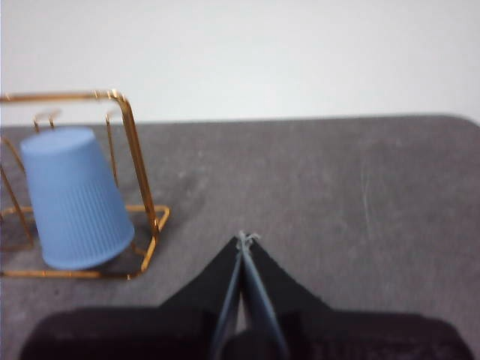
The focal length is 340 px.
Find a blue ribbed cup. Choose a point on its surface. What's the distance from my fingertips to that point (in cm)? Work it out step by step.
Where the fingertips would meet: pixel (248, 260), depth ≈ 12.3 cm
Blue ribbed cup: pixel (84, 224), depth ≈ 28.5 cm
Ahead = object depth − fingertip depth = 28.5 − 12.3 = 16.2 cm
Right of the fingertips ≈ -13.7 cm
Down from the fingertips ≈ 0.9 cm
Total distance = √(ahead² + right² + down²) = √(16.2² + (-13.7)² + 0.9²) = 21.2 cm
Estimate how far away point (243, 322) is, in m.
0.285
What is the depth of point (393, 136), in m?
0.627
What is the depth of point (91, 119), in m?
0.785
